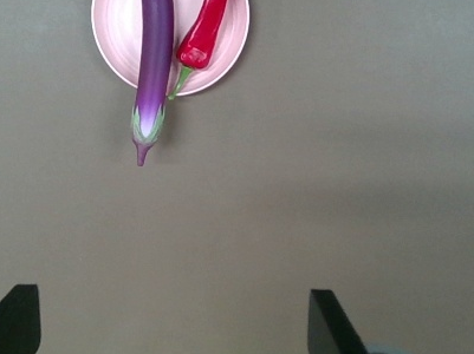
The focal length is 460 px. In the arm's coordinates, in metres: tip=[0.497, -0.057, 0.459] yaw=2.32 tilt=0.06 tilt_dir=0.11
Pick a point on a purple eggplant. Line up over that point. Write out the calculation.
Purple eggplant: at (148, 113)
Where the gripper would land: (209, 141)
Offset right in the picture ~ -0.070 m
Offset up in the picture ~ 0.044 m
Picture right, in the arm's axes = (cos(yaw), sin(yaw)) = (cos(2.32), sin(2.32)) = (-0.681, 0.732)
Picture up, in the arm's axes = (-sin(yaw), cos(yaw)) = (-0.732, -0.681)
Move = offset right * picture right + offset up * picture up = -0.070 * (-0.681, 0.732) + 0.044 * (-0.732, -0.681) = (0.015, -0.081) m
New position = tip + move = (0.497, -0.057) + (0.015, -0.081) = (0.512, -0.138) m
Distance to move = sqrt(0.015**2 + (-0.081)**2) = 0.082 m
Lined up before the move (within 0.02 m)? 0.082 >= 0.02, so no
